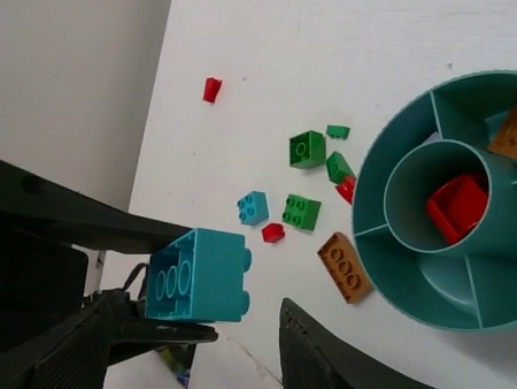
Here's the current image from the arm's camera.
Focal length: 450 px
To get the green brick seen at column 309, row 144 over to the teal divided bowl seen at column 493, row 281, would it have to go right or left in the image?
Right
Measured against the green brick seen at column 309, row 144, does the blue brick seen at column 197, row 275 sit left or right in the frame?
Left
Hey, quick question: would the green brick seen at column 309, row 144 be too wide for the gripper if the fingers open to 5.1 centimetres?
No
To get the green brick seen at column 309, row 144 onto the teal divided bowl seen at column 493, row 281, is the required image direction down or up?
Down
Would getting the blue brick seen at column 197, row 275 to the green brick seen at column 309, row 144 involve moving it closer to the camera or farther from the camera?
Farther
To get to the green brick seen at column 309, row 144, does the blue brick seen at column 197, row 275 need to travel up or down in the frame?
Up
